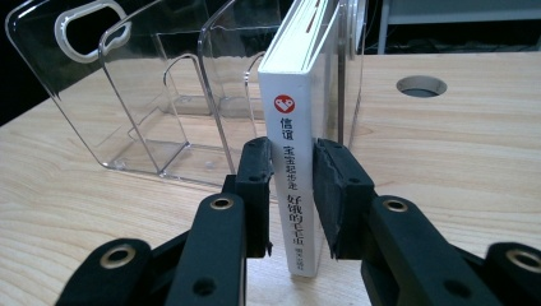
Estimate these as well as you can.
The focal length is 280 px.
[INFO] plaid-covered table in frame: no
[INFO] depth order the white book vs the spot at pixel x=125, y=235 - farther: the spot at pixel x=125, y=235
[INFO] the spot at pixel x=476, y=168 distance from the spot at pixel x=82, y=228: 31.4 centimetres
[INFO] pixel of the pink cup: no pink cup visible
